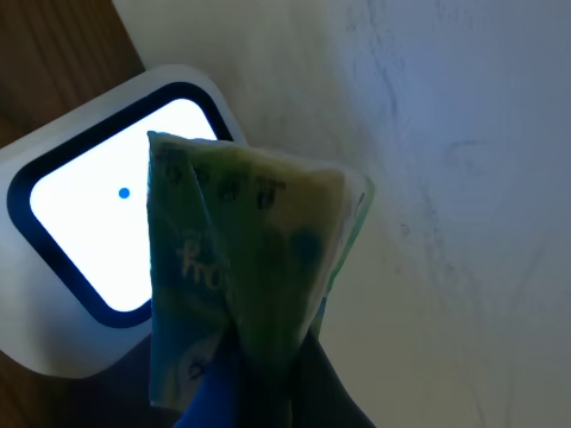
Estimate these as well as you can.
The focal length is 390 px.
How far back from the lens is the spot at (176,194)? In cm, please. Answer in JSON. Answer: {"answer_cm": 8.4}
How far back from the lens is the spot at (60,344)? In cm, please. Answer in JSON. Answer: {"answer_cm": 13.1}
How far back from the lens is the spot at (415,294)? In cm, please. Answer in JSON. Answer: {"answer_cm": 21.8}
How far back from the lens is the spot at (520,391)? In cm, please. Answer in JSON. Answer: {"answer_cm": 22.0}
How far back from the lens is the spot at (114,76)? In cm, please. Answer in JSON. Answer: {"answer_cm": 21.7}
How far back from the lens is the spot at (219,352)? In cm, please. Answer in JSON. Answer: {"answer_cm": 7.6}
